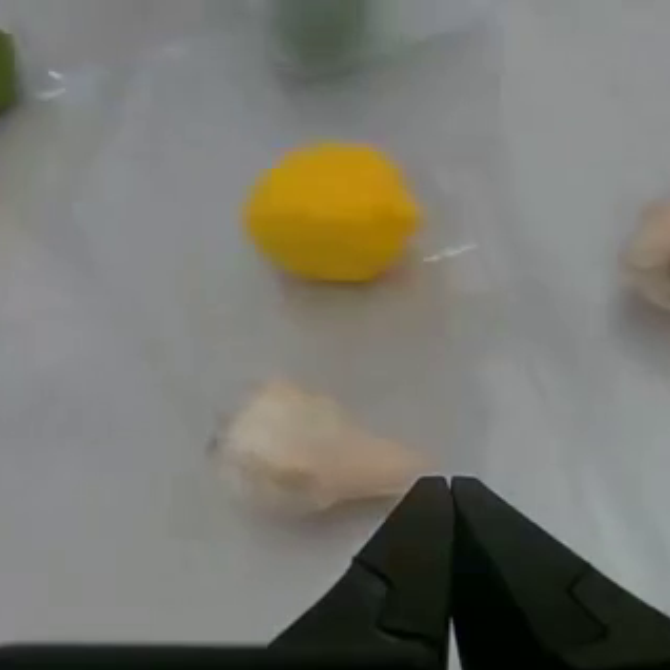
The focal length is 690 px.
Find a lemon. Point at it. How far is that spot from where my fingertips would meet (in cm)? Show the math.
Where the fingertips would meet: pixel (457, 500), depth ≈ 10.9 cm
Lemon: pixel (331, 209), depth ≈ 24.1 cm
Forward = object depth − fingertip depth = 24.1 − 10.9 = 13.2 cm
Right of the fingertips ≈ -3.1 cm
Down from the fingertips ≈ -8.0 cm
Total distance = √(forward² + right² + down²) = √(13.2² + (-3.1)² + (-8.0)²) = 15.7 cm
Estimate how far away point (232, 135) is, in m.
0.335
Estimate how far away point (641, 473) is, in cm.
21.5
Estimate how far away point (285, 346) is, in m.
0.264
